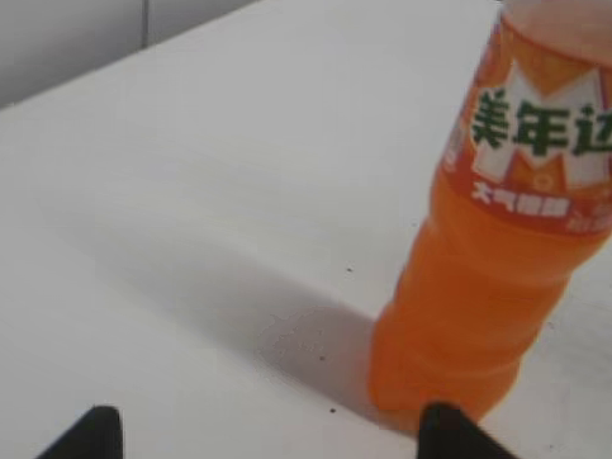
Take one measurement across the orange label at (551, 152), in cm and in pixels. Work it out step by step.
Actual size: about 5.2 cm
Edges: (524, 226), (585, 60)
Apparent size = sqrt((585 - 524)^2 + (226 - 60)^2) = 177 px
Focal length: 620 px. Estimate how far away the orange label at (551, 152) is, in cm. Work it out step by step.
Depth = focal length * actual size / apparent size = 620 * 5.2 / 177 = 18.2 cm
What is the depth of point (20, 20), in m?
0.416
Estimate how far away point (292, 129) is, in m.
0.418
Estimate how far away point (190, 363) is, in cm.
26.1
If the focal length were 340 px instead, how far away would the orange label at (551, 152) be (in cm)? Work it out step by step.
Depth = focal length * actual size / apparent size = 340 * 5.2 / 177 = 10.0 cm
